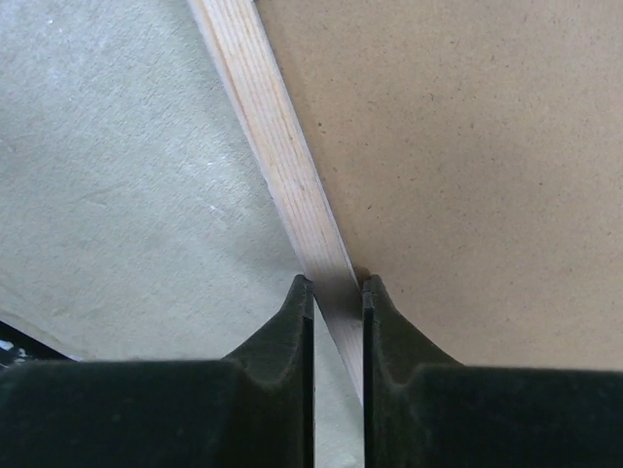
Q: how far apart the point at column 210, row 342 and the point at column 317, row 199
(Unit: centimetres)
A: 8.1 cm or so.
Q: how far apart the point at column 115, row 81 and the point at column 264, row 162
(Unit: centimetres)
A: 5.1 cm or so.
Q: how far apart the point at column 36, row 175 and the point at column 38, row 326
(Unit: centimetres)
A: 6.2 cm or so.
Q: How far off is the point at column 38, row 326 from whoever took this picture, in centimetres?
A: Around 16.8 cm.
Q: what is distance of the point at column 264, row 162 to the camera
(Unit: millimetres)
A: It's about 125 mm away.
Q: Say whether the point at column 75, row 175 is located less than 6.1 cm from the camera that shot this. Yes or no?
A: No
